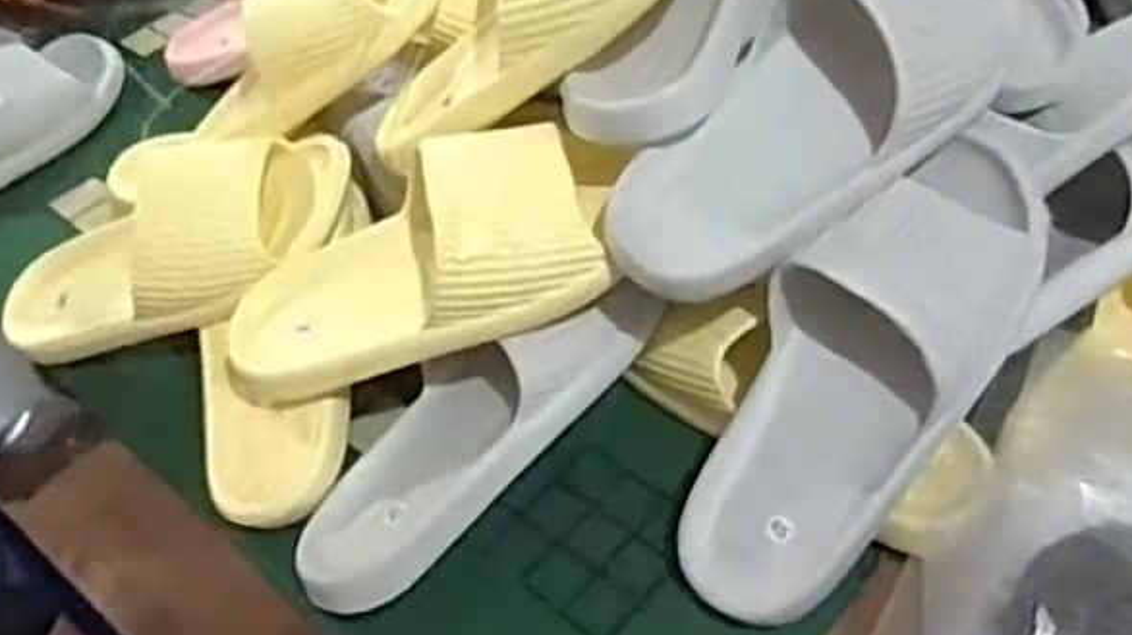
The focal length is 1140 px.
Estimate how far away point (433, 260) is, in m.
0.581
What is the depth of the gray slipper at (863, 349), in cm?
58.4
